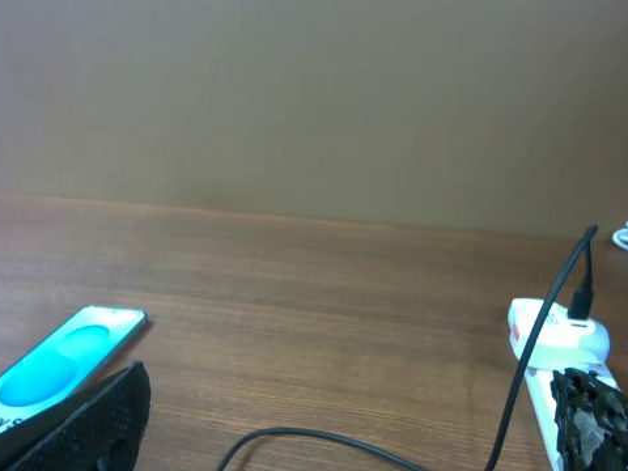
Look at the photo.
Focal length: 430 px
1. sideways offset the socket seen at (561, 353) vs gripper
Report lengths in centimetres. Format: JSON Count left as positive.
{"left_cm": -15.6}
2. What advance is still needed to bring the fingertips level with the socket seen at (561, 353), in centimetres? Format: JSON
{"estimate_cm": 18.4}
